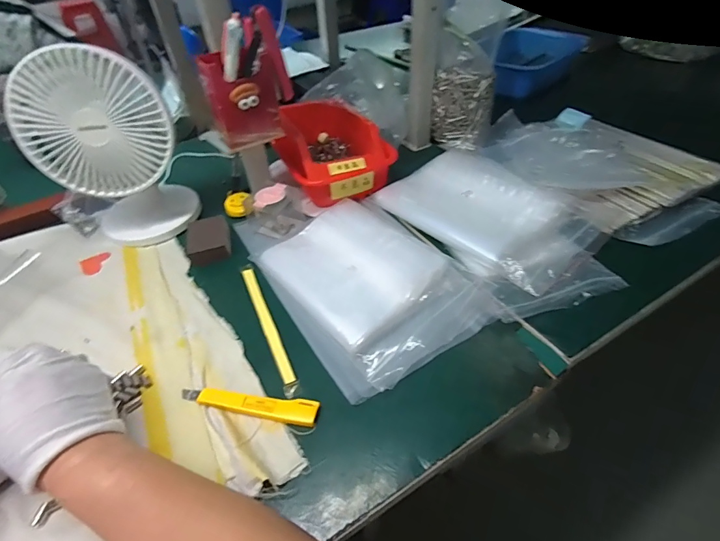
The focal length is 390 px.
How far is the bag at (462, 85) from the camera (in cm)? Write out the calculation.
Edges: (453, 26), (444, 147)
Real size across the view ≈ 19.8 cm
Size in pixels = √((453 − 444)² + (147 − 26)²) = 121 px
Distance from the camera = focal length × real size / size in pixels = 390 × 19.8 / 121 = 63.8 cm
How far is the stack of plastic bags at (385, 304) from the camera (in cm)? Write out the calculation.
Edges: (238, 228), (355, 405)
Real size across the view ≈ 24.5 cm
Size in pixels = √((355 − 238)² + (405 − 228)²) = 212 px
Distance from the camera = focal length × real size / size in pixels = 390 × 24.5 / 212 = 45.1 cm
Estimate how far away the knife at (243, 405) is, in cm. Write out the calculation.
Edges: (182, 397), (318, 415)
Real size across the view ≈ 12.5 cm
Size in pixels = √((318 − 182)² + (415 − 397)²) = 137 px
Distance from the camera = focal length × real size / size in pixels = 390 × 12.5 / 137 = 35.6 cm
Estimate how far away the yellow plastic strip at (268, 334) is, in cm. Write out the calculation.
Edges: (246, 267), (291, 386)
Real size across the view ≈ 14.2 cm
Size in pixels = √((291 − 246)² + (386 − 267)²) = 127 px
Distance from the camera = focal length × real size / size in pixels = 390 × 14.2 / 127 = 43.6 cm
